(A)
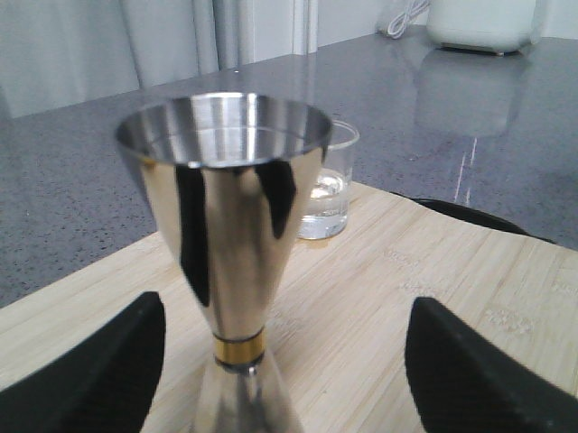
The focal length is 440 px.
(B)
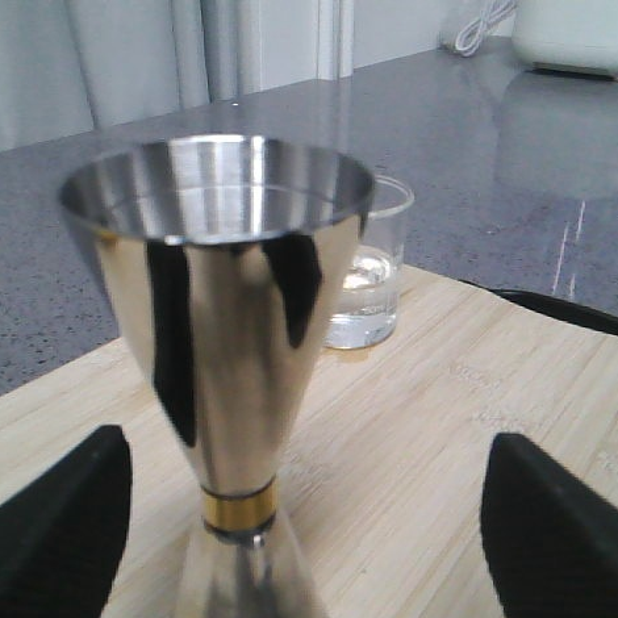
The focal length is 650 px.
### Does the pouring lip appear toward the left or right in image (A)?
Left

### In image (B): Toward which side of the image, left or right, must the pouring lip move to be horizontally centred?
Right

